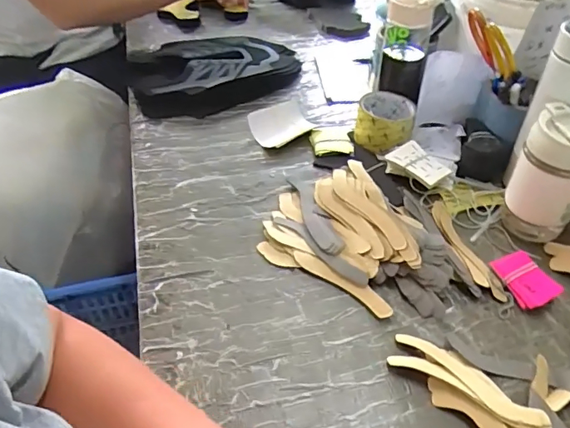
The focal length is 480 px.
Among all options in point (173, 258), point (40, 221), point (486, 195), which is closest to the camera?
point (173, 258)

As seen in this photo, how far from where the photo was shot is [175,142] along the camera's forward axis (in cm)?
76.4

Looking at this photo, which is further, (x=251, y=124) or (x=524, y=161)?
(x=251, y=124)

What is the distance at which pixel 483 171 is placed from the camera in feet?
2.174

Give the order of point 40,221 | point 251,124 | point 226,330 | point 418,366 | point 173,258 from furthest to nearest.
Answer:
point 40,221 > point 251,124 > point 173,258 > point 226,330 > point 418,366

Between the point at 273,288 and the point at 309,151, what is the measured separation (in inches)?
10.56

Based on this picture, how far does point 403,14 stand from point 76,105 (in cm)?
55.6

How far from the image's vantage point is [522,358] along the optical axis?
18.48 inches

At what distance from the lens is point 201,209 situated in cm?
64.4

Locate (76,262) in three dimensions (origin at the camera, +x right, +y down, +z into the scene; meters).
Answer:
(-0.376, 0.088, 0.903)

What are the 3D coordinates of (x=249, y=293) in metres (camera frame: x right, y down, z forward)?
(-0.039, 0.088, 0.538)

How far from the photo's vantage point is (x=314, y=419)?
17.01 inches

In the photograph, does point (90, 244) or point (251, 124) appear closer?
point (251, 124)

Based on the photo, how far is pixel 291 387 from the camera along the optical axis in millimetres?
455

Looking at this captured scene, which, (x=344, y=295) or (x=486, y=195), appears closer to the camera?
(x=344, y=295)

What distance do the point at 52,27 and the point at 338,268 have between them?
0.862 meters

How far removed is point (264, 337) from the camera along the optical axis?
49.6 cm

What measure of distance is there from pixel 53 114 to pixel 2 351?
0.600 meters

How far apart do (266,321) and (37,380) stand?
0.235 m

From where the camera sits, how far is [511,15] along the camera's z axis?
675 mm

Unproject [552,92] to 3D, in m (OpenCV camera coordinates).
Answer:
(0.322, -0.146, 0.559)

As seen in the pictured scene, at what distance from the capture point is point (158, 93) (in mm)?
826

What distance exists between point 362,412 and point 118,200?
65.1 centimetres
